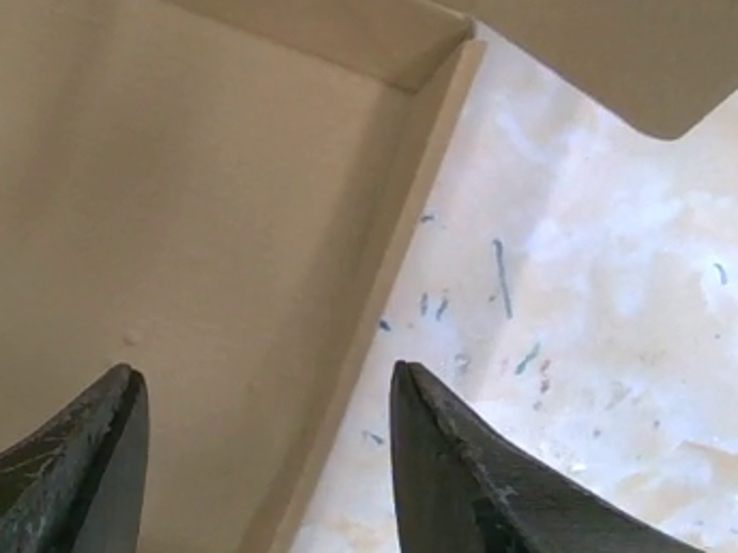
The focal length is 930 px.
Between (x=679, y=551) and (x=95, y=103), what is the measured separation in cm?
24.6

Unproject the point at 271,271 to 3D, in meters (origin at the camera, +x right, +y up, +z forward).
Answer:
(-0.031, 0.002, 0.284)

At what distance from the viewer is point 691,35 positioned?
19.1 centimetres

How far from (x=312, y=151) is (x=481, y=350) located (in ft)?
0.263

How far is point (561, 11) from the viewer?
202 mm

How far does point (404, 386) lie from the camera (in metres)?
0.139

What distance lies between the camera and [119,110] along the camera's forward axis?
286 millimetres

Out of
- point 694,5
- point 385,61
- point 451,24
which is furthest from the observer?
point 385,61

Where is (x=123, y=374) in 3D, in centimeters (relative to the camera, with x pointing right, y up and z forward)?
(-3.7, -1.5, 13.7)

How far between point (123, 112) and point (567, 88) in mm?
139

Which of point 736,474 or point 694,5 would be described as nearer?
point 694,5

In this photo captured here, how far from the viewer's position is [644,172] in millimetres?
293

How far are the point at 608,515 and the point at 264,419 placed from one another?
0.651 feet

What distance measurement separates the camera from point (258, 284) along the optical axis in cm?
28.4

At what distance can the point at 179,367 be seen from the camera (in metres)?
0.281

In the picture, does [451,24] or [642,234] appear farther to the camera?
[642,234]

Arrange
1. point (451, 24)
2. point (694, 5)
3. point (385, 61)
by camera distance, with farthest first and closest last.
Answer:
1. point (385, 61)
2. point (451, 24)
3. point (694, 5)

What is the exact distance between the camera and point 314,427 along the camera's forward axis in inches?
10.02

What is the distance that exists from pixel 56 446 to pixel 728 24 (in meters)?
0.148

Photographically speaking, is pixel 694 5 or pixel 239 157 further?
pixel 239 157

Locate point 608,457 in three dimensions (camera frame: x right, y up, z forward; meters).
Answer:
(0.071, -0.054, 0.285)

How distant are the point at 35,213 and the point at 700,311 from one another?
0.206m

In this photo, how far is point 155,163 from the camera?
0.285m
